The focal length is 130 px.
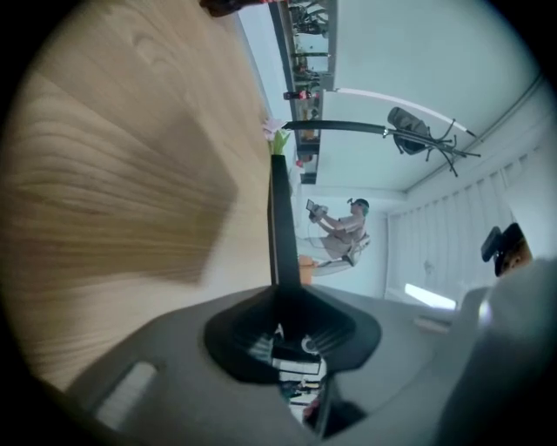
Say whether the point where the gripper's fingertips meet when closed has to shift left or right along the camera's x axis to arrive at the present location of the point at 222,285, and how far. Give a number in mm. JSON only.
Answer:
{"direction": "left", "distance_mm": 80}

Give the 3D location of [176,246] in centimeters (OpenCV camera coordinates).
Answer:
(-8.2, 2.0, 8.3)

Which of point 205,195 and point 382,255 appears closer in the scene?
point 205,195

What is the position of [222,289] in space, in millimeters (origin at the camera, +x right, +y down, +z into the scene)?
(-72, 82, 136)

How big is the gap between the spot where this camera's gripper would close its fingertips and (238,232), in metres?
0.106

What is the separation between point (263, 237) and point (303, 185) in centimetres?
229.5

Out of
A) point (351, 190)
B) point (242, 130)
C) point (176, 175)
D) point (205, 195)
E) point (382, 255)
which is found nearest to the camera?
point (176, 175)

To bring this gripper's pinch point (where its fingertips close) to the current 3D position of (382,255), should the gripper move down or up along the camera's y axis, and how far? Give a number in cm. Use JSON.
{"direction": "down", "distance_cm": 84.2}

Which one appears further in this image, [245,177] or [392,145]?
[392,145]

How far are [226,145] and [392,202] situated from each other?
316.5 cm

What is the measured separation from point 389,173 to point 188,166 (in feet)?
7.985

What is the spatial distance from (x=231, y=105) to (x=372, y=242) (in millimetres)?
3697

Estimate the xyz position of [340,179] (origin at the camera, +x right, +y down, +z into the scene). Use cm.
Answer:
(96.8, -71.1, 204.4)

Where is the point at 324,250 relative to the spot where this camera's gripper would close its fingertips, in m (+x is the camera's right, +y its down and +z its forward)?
(0.420, 0.254, 1.206)

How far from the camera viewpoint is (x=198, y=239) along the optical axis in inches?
4.25

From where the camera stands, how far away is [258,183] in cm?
24.9

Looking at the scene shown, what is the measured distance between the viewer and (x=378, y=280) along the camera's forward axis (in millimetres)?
2759

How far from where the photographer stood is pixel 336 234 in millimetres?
1380

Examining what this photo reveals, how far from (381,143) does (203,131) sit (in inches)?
68.21

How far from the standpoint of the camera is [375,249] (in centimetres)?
288.0

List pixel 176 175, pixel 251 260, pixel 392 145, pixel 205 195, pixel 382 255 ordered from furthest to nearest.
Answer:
pixel 382 255 → pixel 392 145 → pixel 251 260 → pixel 205 195 → pixel 176 175

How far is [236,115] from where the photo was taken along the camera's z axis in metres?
0.145

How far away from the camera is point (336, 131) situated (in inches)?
43.81

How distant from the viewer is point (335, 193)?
232.7 cm

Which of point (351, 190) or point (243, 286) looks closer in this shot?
point (243, 286)

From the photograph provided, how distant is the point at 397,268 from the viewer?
2.501 metres

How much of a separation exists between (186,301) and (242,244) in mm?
113
